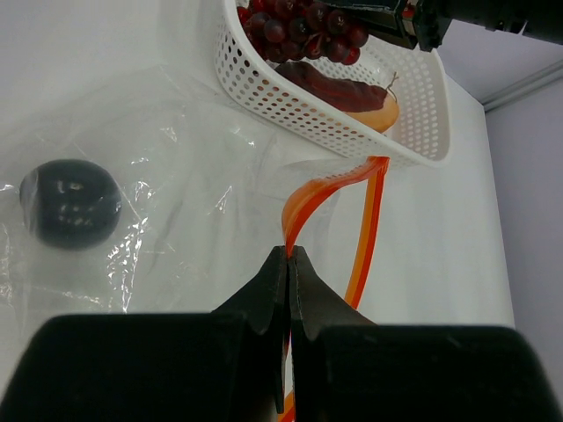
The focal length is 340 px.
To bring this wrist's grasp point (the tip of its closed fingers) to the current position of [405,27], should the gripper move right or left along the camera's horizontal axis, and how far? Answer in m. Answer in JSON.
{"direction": "right", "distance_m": 0.090}

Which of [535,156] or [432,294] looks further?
[535,156]

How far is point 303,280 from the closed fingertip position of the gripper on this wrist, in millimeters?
48

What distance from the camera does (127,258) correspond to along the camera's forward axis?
27.5 centimetres

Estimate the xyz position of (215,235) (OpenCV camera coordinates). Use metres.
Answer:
(-0.066, 0.022, 0.325)

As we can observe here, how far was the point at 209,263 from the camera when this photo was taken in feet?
1.031

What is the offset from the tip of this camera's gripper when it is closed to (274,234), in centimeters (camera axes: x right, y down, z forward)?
(-1.3, 0.5, 21.5)

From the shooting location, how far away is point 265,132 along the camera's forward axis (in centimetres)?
39.1

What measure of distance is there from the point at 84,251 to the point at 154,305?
0.067m

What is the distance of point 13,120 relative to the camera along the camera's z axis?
252 mm

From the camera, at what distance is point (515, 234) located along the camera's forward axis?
2.292 ft

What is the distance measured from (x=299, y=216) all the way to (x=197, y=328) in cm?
10.2

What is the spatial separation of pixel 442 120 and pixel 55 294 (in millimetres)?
499

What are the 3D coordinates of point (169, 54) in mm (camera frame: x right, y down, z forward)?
(-118, -158, 345)

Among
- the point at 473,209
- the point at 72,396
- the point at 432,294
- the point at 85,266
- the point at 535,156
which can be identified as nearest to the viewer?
the point at 72,396

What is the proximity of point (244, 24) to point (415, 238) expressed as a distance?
368 mm

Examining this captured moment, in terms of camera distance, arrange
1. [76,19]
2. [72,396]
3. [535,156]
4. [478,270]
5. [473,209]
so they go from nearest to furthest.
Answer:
1. [72,396]
2. [76,19]
3. [478,270]
4. [473,209]
5. [535,156]

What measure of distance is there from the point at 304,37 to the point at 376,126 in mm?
209

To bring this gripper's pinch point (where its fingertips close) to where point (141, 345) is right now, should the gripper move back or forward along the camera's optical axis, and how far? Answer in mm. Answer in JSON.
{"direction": "back", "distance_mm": 116}

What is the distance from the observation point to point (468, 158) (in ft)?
2.259

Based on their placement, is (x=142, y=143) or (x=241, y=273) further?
(x=241, y=273)

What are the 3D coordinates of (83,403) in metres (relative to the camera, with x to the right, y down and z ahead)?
(-0.018, 0.017, 0.030)

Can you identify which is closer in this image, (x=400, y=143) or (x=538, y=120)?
(x=400, y=143)

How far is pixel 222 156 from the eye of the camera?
1.151 feet

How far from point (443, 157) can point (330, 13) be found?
0.841ft

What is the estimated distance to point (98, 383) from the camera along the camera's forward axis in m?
0.031

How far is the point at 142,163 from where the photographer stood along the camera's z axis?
30.1 cm
